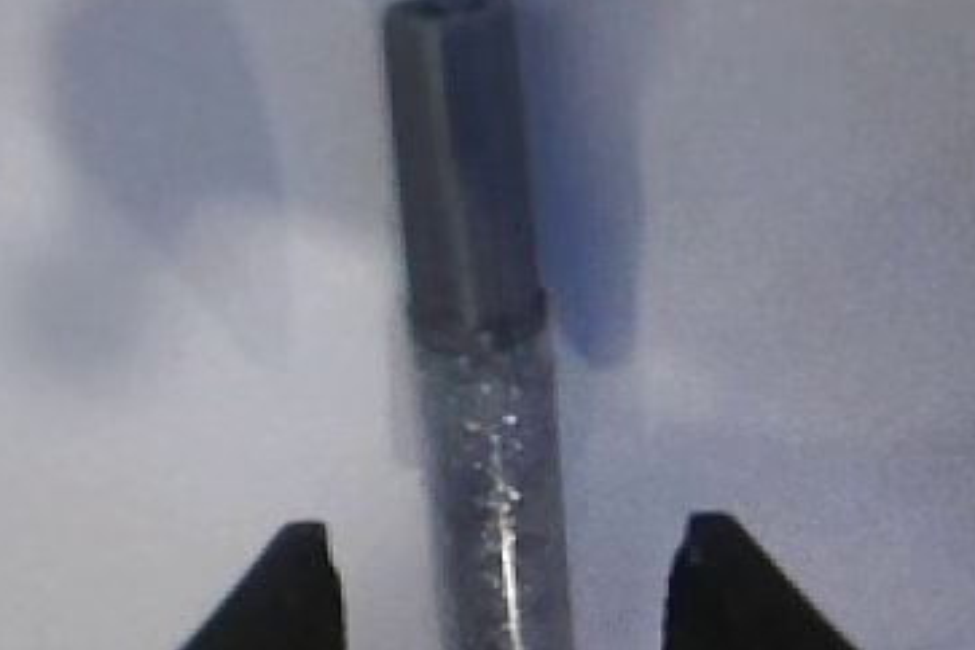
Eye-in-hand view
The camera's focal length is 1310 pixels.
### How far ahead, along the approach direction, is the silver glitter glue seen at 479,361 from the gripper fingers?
0.013 m

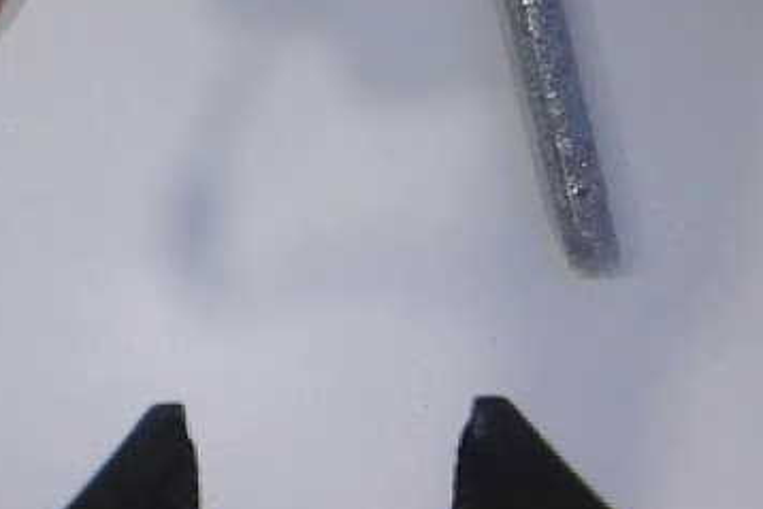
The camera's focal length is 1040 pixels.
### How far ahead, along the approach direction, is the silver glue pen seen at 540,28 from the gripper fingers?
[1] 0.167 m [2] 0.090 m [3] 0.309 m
1

